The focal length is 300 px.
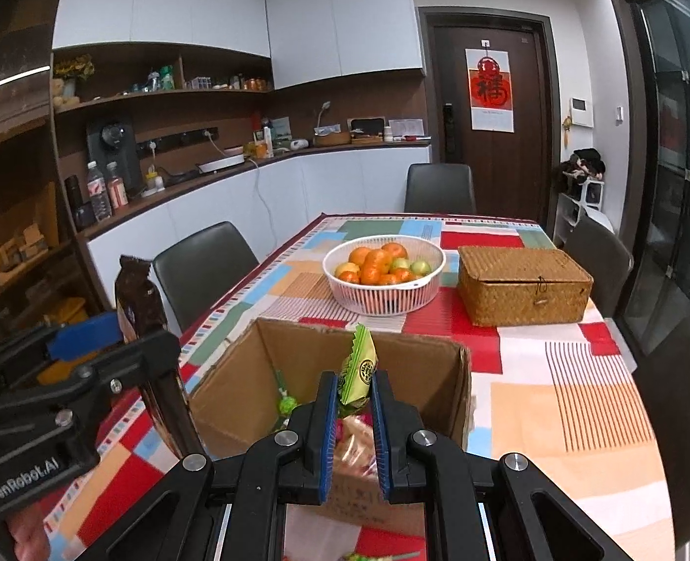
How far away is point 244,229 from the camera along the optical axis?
4.981 ft

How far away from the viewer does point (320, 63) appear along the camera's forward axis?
1.62m

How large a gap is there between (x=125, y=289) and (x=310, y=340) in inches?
8.62

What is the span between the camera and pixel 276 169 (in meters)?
1.76

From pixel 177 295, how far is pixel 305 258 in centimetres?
41.3

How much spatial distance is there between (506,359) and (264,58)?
2227 mm

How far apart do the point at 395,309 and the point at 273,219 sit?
137.2 cm

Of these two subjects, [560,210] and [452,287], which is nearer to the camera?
[452,287]

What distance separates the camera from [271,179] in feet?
5.63

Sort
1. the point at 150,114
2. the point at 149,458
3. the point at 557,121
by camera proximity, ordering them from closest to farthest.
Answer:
the point at 149,458
the point at 150,114
the point at 557,121

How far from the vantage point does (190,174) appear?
1431 millimetres

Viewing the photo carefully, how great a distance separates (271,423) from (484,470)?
0.35 m

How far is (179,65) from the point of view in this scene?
109.5 cm

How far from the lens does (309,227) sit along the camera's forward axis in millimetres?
1131

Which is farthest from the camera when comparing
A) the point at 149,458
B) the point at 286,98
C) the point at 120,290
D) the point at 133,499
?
the point at 286,98

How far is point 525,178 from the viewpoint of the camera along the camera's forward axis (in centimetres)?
198.3

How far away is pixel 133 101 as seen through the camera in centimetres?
98.0

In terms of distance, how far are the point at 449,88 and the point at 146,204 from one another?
2114 millimetres

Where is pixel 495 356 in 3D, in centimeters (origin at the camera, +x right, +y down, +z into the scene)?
(24.1, 12.0, 43.2)

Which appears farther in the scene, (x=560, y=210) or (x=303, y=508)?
(x=560, y=210)

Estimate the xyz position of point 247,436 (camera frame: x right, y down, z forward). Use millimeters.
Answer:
(-115, 180, 307)

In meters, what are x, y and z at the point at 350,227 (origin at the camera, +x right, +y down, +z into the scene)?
(0.019, -0.189, 1.080)

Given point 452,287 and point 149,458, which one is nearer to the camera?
point 149,458
